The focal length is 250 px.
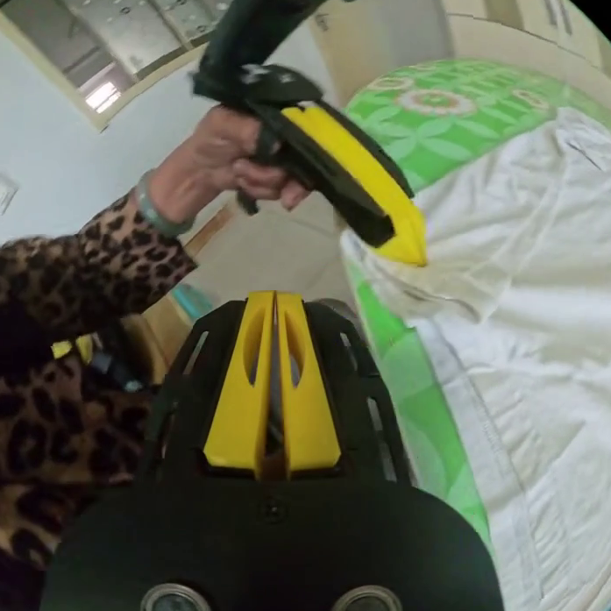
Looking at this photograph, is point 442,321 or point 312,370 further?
point 442,321

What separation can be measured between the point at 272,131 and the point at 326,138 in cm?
3.0

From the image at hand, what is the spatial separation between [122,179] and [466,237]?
1.297 metres

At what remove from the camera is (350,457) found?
5.8cm

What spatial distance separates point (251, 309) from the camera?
10.6 centimetres

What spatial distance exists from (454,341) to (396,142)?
210 mm

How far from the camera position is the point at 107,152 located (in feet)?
2.494

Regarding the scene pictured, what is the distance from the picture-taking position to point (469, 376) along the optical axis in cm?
10.8

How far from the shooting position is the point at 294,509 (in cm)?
4.1

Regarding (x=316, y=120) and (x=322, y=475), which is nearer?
(x=322, y=475)

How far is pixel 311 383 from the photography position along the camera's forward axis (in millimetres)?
77

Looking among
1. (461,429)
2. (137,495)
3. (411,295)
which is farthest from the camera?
(411,295)

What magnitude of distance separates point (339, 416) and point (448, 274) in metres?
0.111

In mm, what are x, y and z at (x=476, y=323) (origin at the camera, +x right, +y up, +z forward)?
(93, -7, 117)

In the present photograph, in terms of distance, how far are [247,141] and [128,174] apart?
3.894ft

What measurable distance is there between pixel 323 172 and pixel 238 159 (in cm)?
7.3

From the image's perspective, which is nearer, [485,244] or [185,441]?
[185,441]

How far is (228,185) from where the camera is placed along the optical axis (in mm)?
176

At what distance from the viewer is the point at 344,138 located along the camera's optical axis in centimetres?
12.4

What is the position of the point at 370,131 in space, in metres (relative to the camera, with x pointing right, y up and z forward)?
(0.078, 0.198, 0.241)

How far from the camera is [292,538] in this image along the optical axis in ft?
0.117

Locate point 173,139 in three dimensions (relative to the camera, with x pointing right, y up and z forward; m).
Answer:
(-0.609, 0.820, 0.939)

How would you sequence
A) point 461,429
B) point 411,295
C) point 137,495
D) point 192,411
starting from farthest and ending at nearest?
point 411,295, point 461,429, point 192,411, point 137,495
